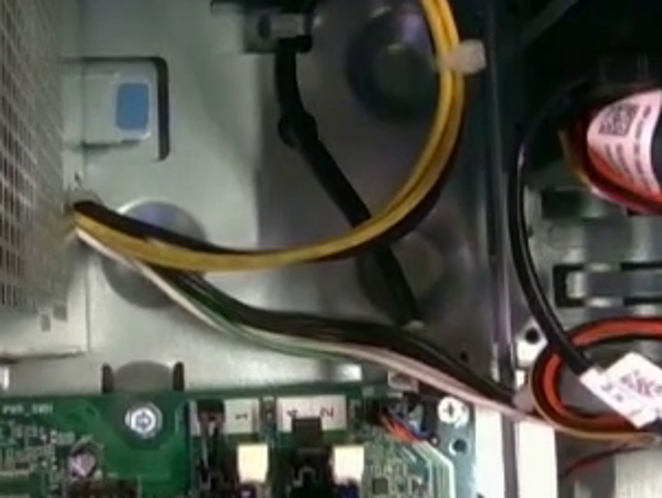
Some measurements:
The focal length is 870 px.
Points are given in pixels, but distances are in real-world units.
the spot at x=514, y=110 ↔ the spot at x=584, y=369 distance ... 0.090 m.
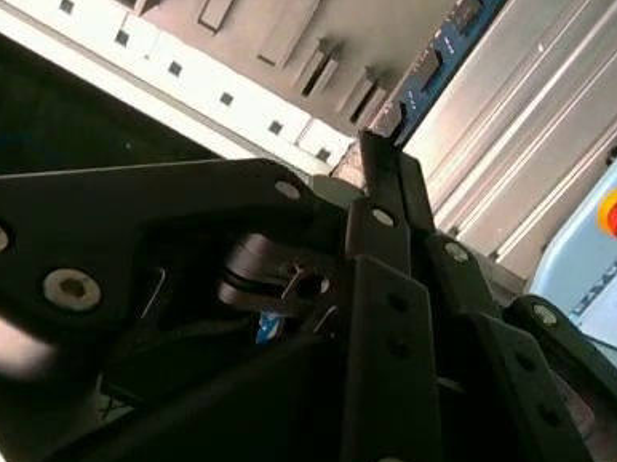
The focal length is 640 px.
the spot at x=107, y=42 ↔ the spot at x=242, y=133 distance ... 0.109 m.
